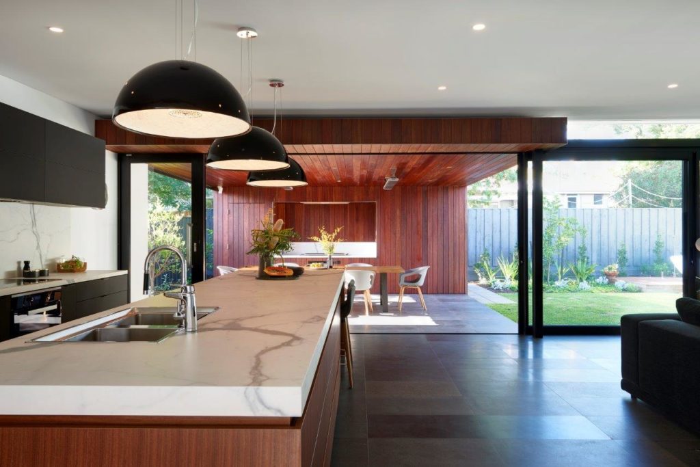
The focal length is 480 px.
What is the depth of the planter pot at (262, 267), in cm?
380.1
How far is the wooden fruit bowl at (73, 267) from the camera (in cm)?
484.4
